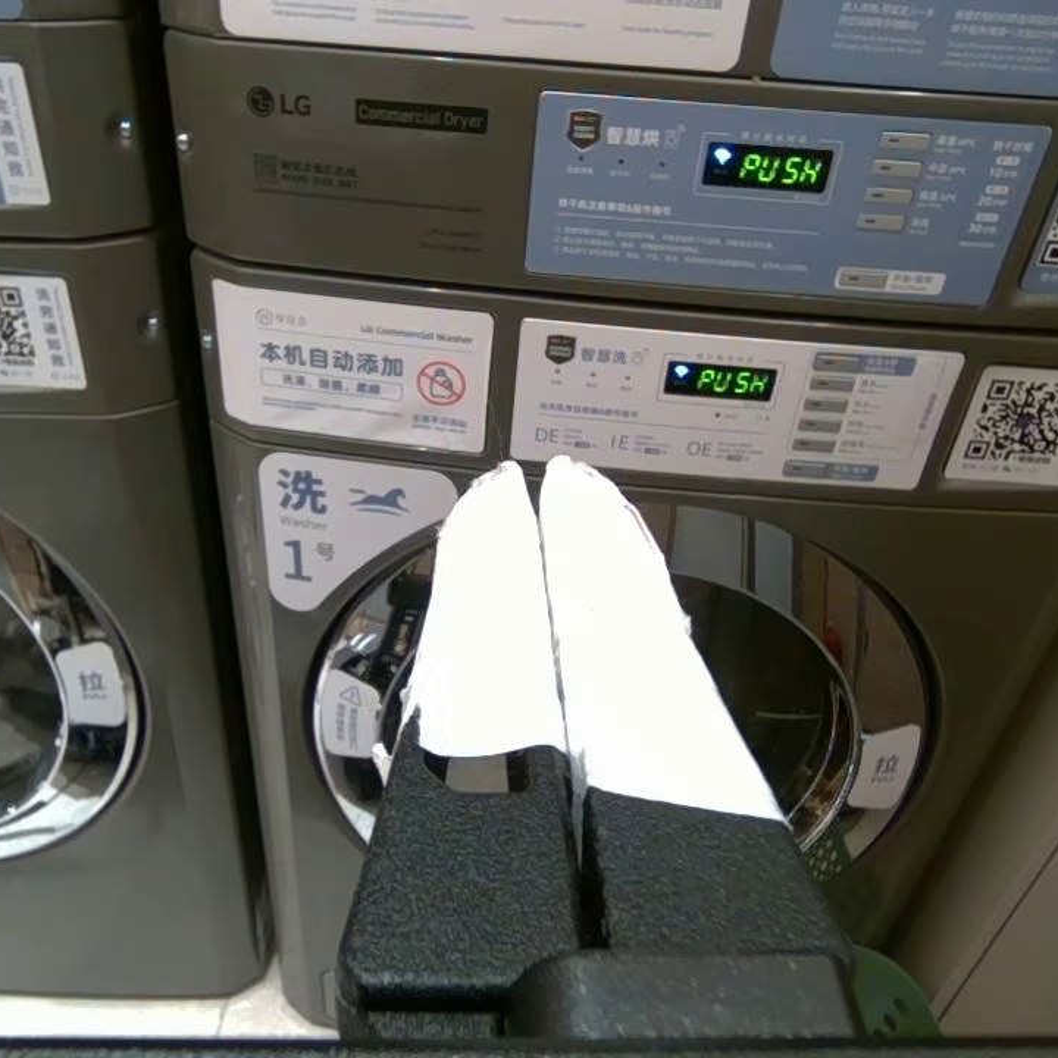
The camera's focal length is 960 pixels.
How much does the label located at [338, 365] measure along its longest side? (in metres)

0.189 metres

